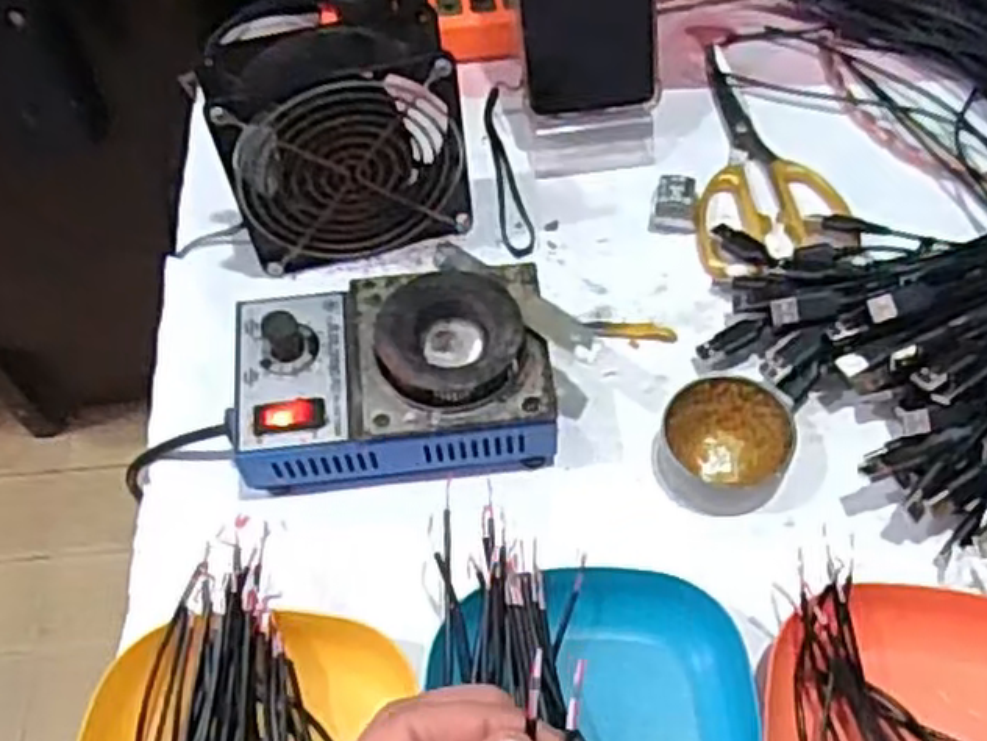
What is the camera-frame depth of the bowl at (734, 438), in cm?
51.4
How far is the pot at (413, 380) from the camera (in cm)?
50.4
